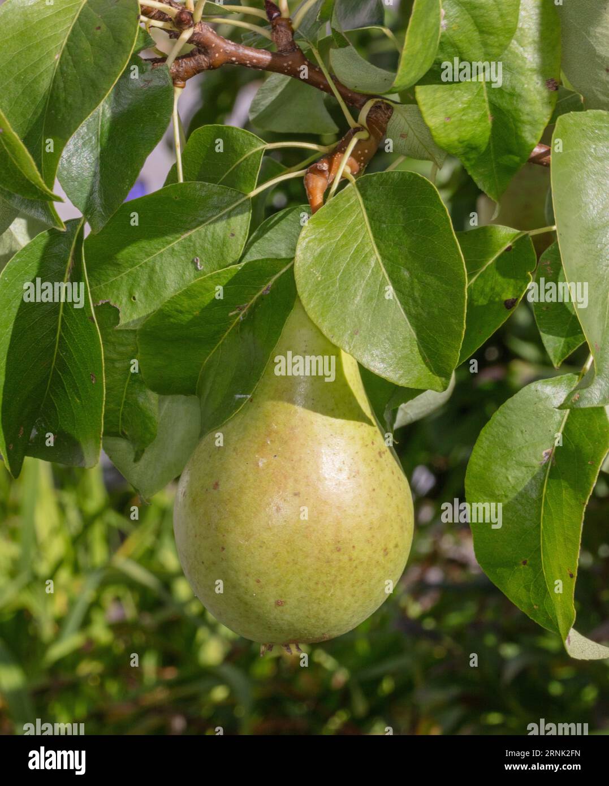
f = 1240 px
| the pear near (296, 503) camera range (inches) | 14.7 |
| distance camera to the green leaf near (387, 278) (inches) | 13.8 |
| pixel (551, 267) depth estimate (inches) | 15.8 |
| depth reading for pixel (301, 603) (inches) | 14.9 |
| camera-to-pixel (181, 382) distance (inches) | 15.1 |
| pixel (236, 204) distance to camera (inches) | 15.4 |
